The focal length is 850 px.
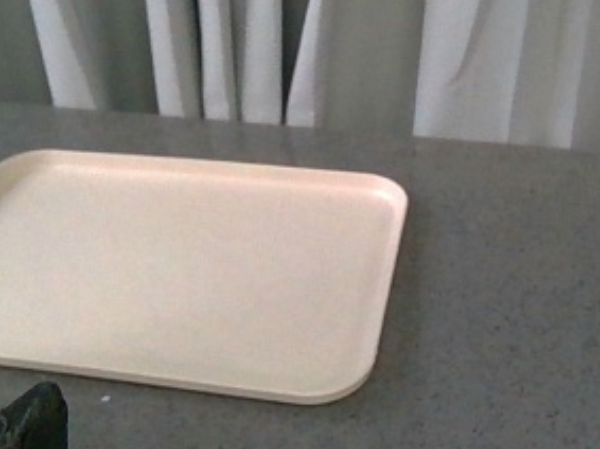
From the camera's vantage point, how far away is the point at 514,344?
1.531ft

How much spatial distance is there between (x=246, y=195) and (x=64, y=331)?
175 mm

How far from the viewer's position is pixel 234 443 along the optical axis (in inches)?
16.37

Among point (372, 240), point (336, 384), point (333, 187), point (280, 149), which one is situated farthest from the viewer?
point (280, 149)

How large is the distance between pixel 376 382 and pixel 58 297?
0.666ft

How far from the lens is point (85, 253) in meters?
0.560

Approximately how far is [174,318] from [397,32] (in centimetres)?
30.1

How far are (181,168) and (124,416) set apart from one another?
0.806 feet

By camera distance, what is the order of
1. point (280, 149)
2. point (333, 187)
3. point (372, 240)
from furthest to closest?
point (280, 149) → point (333, 187) → point (372, 240)

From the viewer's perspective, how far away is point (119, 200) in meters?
0.614

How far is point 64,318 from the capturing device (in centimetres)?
50.2

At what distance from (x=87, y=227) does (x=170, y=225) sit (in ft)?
0.185

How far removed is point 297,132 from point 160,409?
0.323m

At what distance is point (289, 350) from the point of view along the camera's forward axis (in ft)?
1.540

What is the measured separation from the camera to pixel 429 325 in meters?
0.484

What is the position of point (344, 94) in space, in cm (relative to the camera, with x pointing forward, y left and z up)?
(69.3, -3.7, 10.7)

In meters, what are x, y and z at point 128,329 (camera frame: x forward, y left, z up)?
(0.489, 0.098, -0.060)

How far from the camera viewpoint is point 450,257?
54.2 cm

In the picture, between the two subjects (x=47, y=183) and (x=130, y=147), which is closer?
(x=47, y=183)

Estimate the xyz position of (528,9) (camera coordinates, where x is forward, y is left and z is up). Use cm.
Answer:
(58.5, -16.1, 15.2)

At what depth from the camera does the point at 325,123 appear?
2.321 feet

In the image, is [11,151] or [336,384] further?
[11,151]

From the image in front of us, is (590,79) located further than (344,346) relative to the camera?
Yes
